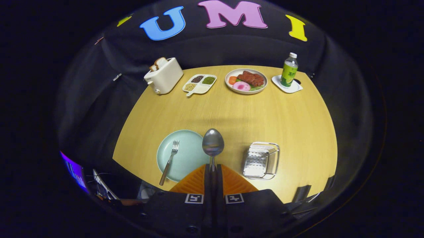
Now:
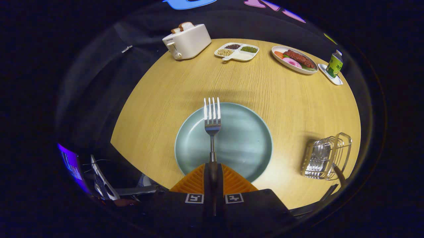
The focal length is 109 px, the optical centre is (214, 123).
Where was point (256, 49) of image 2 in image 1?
[214, 79]
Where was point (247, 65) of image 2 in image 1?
[204, 97]
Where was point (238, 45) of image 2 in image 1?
[201, 77]
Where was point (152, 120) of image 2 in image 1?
[144, 142]
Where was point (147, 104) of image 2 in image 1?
[139, 131]
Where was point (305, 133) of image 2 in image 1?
[243, 144]
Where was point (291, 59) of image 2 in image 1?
[242, 82]
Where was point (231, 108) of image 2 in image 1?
[188, 133]
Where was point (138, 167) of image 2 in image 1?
[136, 174]
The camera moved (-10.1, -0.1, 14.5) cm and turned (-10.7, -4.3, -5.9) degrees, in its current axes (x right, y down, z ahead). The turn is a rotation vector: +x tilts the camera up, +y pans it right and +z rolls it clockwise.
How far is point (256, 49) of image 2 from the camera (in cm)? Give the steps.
In image 1: (214, 79)
Lens distortion: too large to triangulate
Depth by eye ≈ 31.8 cm
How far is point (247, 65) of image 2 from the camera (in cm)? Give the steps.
In image 1: (204, 97)
Lens distortion: too large to triangulate
Depth by eye ≈ 30.3 cm
